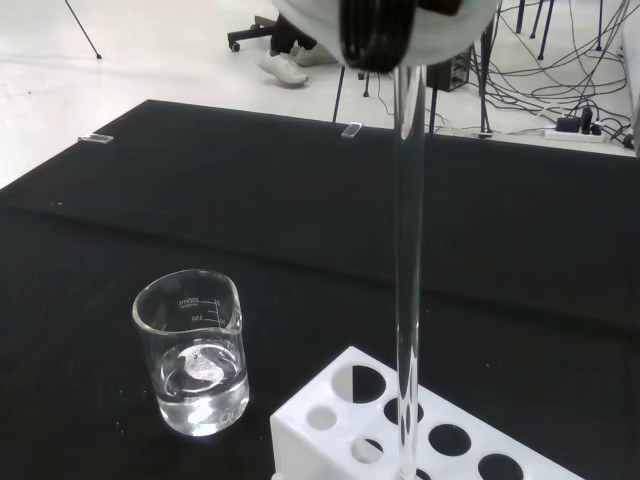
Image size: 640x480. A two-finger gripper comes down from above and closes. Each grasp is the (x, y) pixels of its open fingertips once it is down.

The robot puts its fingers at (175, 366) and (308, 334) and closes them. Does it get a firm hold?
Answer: No

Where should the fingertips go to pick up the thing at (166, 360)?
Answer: [[123, 348], [256, 317]]

